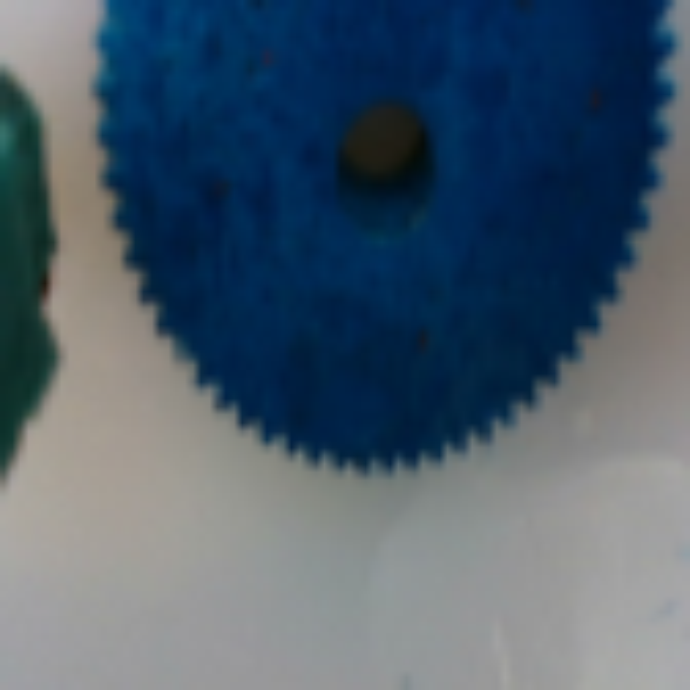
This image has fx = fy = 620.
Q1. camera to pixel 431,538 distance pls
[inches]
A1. 10.4

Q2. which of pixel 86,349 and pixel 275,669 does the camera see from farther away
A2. pixel 275,669

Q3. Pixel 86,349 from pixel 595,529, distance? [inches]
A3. 9.4

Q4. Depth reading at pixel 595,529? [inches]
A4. 10.3

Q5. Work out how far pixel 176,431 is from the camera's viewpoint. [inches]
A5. 10.2

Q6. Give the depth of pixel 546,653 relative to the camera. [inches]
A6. 11.3

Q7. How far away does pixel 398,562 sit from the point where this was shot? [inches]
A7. 10.6

